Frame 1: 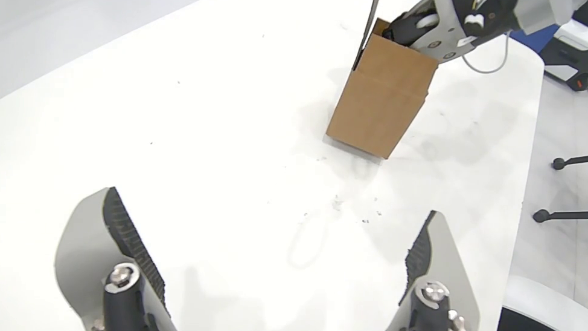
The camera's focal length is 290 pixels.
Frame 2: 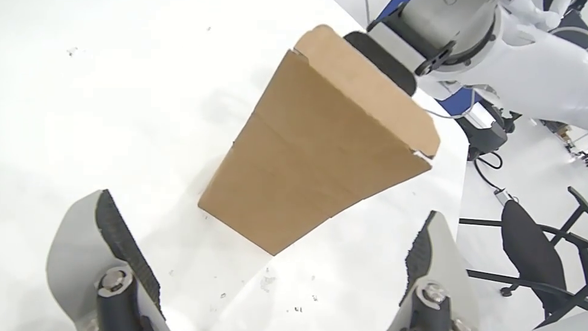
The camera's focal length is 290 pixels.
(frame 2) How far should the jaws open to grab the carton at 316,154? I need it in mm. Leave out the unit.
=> 78
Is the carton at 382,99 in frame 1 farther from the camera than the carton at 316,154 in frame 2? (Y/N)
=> Y.
